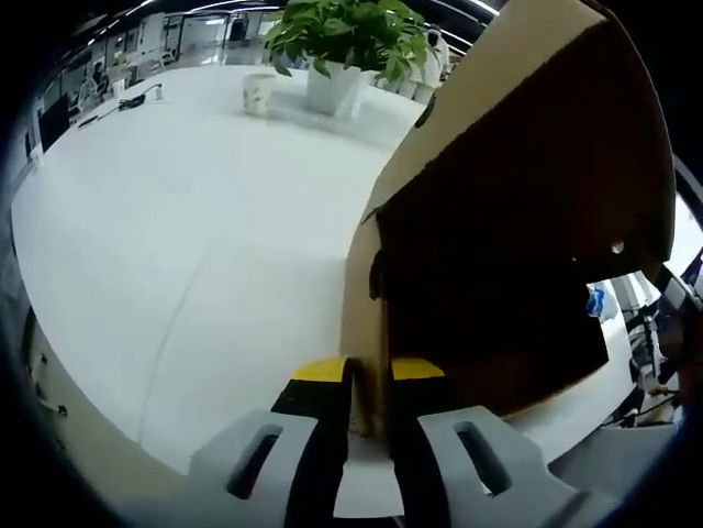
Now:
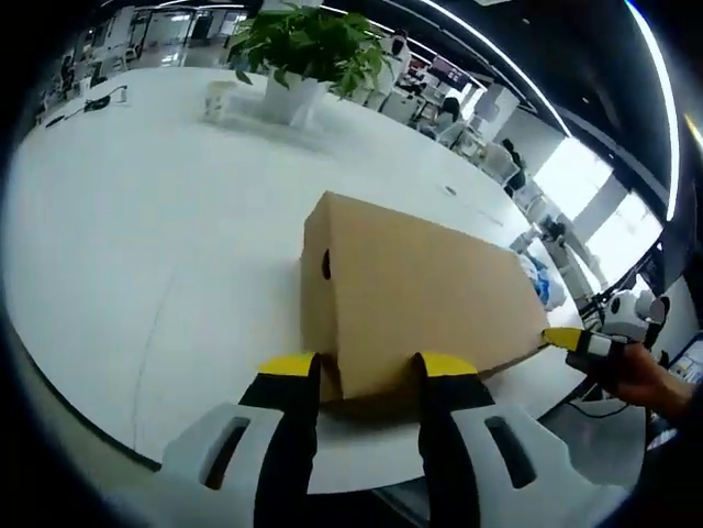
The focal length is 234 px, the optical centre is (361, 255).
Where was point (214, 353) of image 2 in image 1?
[237, 359]
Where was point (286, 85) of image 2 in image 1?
[327, 74]
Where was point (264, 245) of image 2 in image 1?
[303, 241]
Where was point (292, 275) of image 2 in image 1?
[334, 275]
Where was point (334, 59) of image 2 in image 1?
[376, 48]
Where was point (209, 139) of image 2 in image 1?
[248, 130]
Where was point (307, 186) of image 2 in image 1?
[354, 178]
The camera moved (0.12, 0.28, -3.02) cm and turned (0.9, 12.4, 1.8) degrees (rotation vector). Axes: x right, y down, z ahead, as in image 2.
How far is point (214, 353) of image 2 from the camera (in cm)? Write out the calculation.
In image 1: (237, 359)
Lens distortion: too large to triangulate
Estimated depth ≈ 14.7 cm
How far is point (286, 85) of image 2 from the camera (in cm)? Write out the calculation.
In image 1: (327, 74)
Lens distortion: too large to triangulate
Estimated depth ≈ 35.7 cm
